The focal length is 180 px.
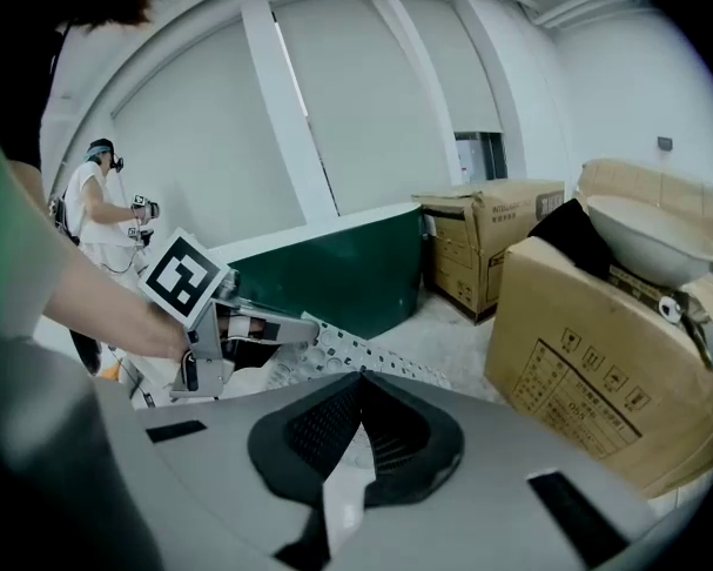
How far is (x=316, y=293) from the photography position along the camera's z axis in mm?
593

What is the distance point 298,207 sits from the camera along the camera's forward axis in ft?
3.690

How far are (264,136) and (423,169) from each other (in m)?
1.051

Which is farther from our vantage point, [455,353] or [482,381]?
[455,353]

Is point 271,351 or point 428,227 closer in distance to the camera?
point 271,351

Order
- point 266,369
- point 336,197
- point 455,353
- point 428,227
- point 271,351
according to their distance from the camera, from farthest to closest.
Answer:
point 336,197 > point 266,369 > point 428,227 > point 455,353 > point 271,351

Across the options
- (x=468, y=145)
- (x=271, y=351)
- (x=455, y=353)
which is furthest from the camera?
(x=468, y=145)

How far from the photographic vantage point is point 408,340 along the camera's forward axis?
73.4 centimetres

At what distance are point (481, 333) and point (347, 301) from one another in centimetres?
56.5

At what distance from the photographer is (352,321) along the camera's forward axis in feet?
2.340

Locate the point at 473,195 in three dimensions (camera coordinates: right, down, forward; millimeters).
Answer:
(361, -279, 453)

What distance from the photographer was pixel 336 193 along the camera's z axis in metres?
1.007

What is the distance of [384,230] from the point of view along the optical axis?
56.6cm

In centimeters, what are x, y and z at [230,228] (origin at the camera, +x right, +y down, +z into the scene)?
(-91.2, -41.2, 110.9)

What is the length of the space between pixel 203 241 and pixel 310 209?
89.9 cm

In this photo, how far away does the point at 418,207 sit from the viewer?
0.621 meters

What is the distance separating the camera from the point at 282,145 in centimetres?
84.0

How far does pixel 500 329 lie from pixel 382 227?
45.0cm

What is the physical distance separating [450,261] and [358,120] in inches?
37.71

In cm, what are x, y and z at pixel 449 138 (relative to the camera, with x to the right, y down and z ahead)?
(58.3, -94.1, 85.5)

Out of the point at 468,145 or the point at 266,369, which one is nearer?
the point at 266,369

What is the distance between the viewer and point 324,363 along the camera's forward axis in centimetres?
21.9

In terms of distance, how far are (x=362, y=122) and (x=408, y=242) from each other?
2.739 feet
